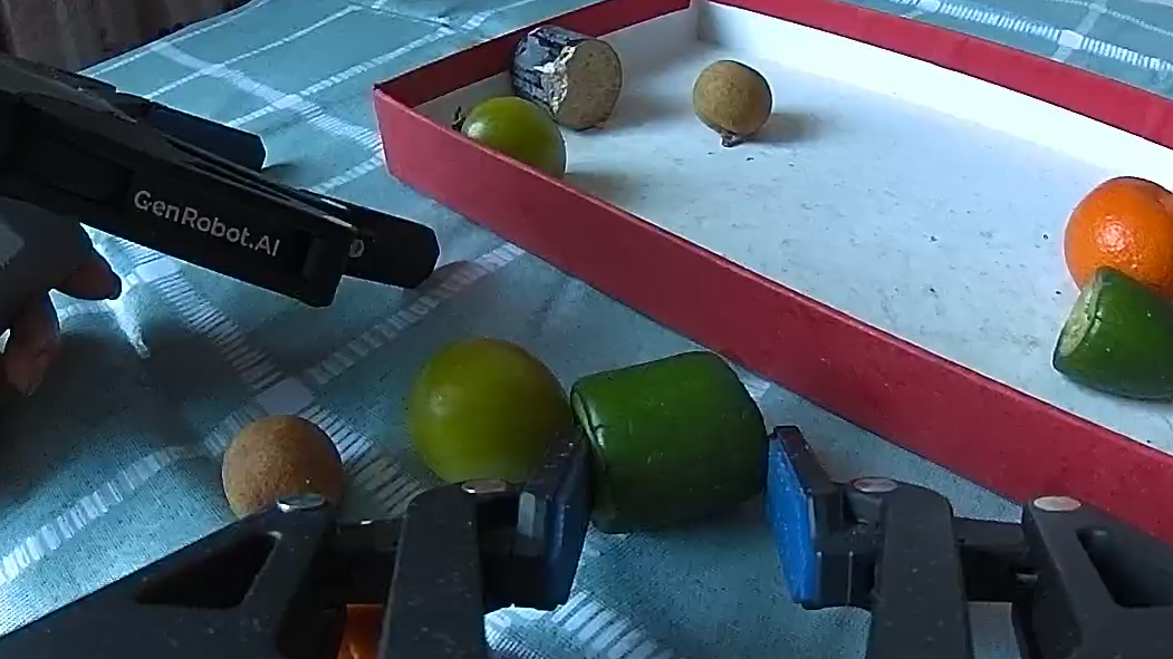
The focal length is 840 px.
Is the width of the small brown fruit @ (x=732, y=100) above 2 in?
no
Could you estimate how far the green chunk @ (x=676, y=433) is from the camera? Round it.
6 in
From the camera's point of view, which is nearer: the orange @ (x=1130, y=226) or the green tomato @ (x=516, y=126)?
the orange
